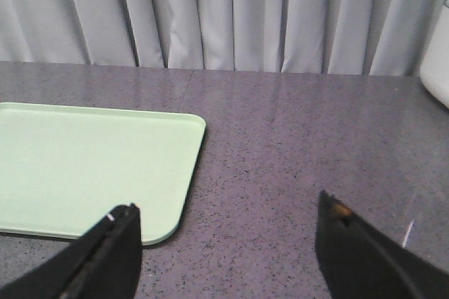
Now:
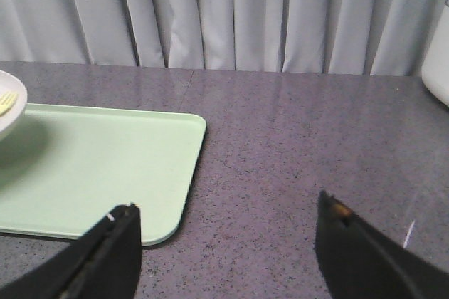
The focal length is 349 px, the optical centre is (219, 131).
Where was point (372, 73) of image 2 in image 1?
[371, 73]
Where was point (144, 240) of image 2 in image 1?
[143, 240]
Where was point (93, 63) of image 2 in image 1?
[93, 63]
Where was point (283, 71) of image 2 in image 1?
[282, 71]
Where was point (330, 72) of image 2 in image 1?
[329, 72]
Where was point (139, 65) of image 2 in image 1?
[138, 66]
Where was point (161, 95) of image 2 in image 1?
[160, 95]
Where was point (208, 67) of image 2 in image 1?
[207, 68]
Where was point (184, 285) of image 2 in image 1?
[184, 285]
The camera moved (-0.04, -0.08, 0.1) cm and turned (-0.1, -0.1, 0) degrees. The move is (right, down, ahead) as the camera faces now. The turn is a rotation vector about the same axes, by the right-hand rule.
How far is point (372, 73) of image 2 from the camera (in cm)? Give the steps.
In image 1: (371, 73)
Lens distortion: small
With the camera's turn undone = (371, 73) rotated by (0.1, 0.1, 0) degrees = (372, 72)
Disparity in y = 72 − 73 = -1 px, too small to triangulate
Depth ≈ 74.0 cm
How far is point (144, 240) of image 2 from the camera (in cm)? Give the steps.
In image 1: (143, 240)
Lens distortion: small
With the camera's turn undone = (143, 240) rotated by (0.1, 0.1, 0) degrees = (144, 239)
Disparity in y = 239 − 240 = -1 px, too small to triangulate
Depth ≈ 36.0 cm
